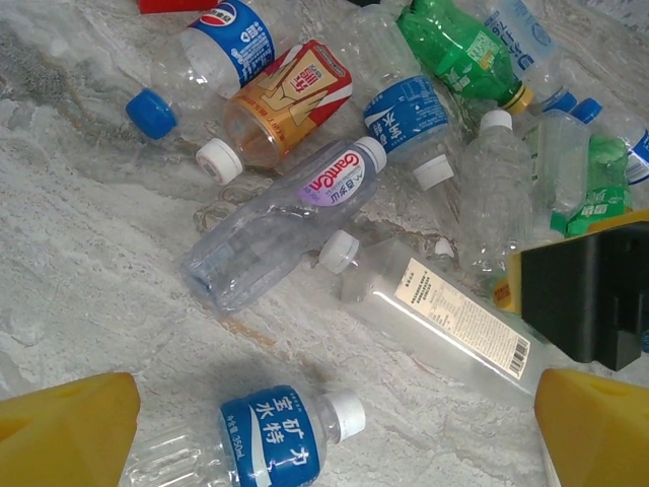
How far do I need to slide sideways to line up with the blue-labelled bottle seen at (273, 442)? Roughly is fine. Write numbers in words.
three centimetres left
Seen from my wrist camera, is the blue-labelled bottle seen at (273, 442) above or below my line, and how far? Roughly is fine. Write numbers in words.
thirteen centimetres down
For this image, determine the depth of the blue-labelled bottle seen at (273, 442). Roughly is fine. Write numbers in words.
twenty-two centimetres
